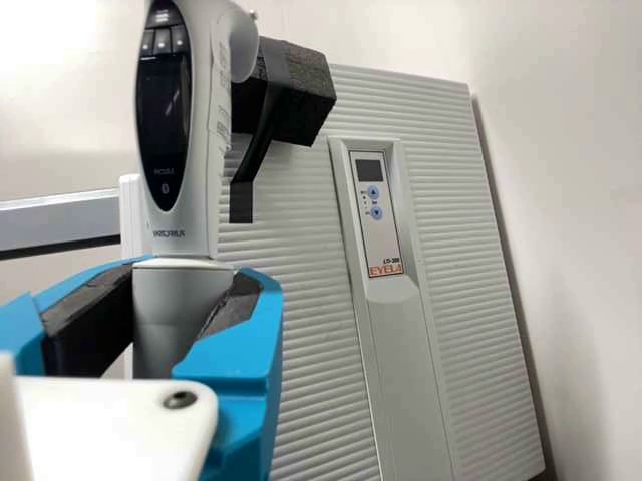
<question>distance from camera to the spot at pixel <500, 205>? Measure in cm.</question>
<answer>44.8 cm.</answer>
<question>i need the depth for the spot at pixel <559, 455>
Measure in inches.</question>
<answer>15.9 in.</answer>
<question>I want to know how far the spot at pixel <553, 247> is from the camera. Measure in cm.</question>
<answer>40.9 cm.</answer>
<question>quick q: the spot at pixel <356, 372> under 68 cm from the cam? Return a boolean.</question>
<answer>True</answer>
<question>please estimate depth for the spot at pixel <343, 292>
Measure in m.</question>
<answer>0.356 m.</answer>
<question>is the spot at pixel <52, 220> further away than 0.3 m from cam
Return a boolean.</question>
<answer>True</answer>
